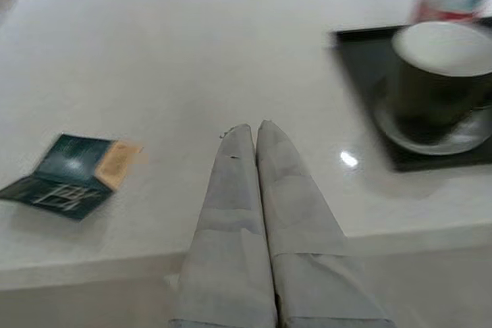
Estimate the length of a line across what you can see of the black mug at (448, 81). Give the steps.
True span ≈ 11.1 cm
Opposite edges: (442, 137), (456, 22)
Span in the image = sqrt((456 - 442)^2 + (137 - 22)^2) = 116 px
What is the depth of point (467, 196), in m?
0.41
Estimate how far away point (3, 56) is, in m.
0.63
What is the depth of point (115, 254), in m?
0.39
